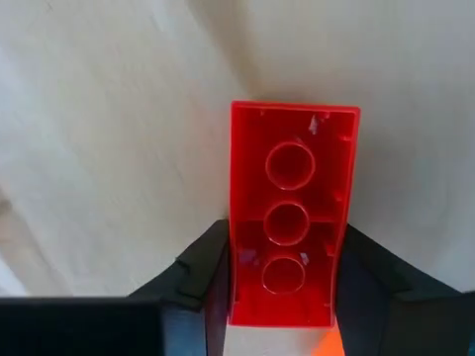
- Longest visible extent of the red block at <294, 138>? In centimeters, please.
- 6.1 centimeters.
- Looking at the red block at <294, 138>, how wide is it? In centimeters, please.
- 3.0 centimeters.
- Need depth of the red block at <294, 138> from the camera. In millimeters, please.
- 80 millimeters.
